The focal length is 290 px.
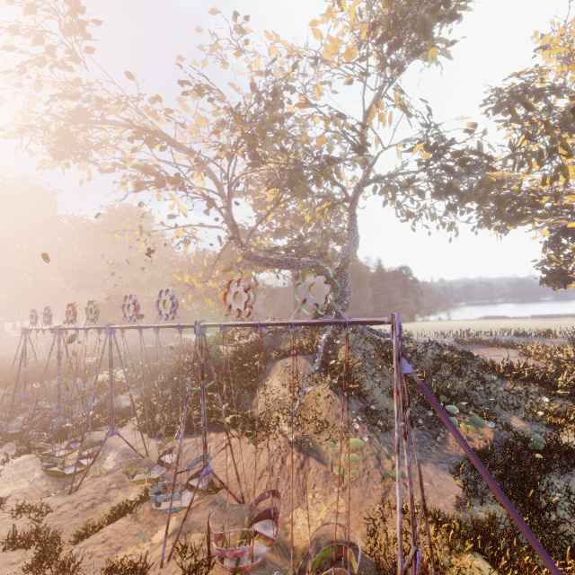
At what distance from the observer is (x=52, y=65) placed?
51.9ft

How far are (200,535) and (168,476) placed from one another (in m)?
4.78

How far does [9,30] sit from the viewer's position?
13828 millimetres

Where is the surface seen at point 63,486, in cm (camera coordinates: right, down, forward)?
(-955, 848, 1225)

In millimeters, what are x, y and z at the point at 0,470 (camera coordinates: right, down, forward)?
(-12800, 8153, 12820)

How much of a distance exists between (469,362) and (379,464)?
10.8 meters

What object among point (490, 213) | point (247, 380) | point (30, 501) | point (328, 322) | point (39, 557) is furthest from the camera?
point (490, 213)

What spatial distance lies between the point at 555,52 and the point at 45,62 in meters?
39.0

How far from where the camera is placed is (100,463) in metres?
13.6

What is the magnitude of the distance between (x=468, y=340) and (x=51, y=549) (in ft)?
125

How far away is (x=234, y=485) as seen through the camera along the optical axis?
11578mm

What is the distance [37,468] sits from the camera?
13297 mm

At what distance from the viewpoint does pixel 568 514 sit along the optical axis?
28.3ft

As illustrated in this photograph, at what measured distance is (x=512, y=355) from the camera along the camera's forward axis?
2953cm

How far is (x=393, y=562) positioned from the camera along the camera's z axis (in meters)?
7.18

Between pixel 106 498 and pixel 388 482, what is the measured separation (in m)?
10.5

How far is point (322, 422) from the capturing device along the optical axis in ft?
42.5

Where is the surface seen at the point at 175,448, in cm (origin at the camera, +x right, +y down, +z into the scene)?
(-471, 679, 1210)

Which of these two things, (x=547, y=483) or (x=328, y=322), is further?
(x=547, y=483)

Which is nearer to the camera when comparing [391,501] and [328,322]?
[328,322]

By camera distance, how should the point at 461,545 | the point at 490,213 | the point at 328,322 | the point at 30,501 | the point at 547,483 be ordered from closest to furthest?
the point at 328,322 < the point at 461,545 < the point at 547,483 < the point at 30,501 < the point at 490,213

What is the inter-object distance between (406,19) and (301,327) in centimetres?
2210

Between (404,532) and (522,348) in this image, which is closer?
(404,532)
